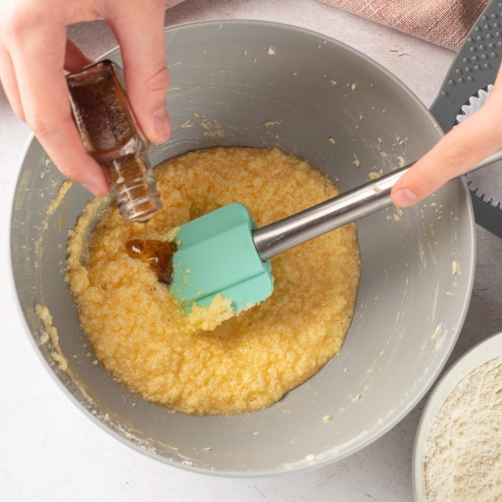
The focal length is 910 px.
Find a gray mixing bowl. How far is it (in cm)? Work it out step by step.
Pixel: (394, 250)
Edge pixels: (220, 471), (327, 39)
Size in the image = sqrt((327 - 220)^2 + (471 - 39)^2) = 445 px
Physical size: about 21.7 cm
Distance = focal length * physical size / size in the image = 910 * 21.7 / 445 = 44.4 cm
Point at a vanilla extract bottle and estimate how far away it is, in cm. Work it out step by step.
Pixel: (114, 138)
Edge pixels: (85, 67), (147, 221)
Size in the image = sqrt((147 - 85)^2 + (221 - 67)^2) = 166 px
Physical size: about 6.9 cm
Distance = focal length * physical size / size in the image = 910 * 6.9 / 166 = 37.8 cm
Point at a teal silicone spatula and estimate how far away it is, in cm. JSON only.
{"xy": [250, 248], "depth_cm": 44.8}
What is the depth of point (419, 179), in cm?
38.6
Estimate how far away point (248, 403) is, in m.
0.457
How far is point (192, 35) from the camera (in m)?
0.423
